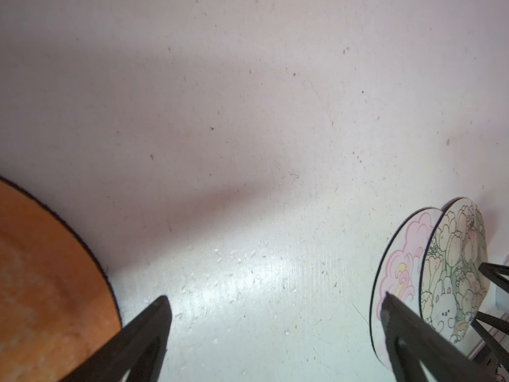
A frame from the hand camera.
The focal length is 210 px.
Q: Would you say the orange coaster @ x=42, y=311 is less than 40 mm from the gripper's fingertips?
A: Nope
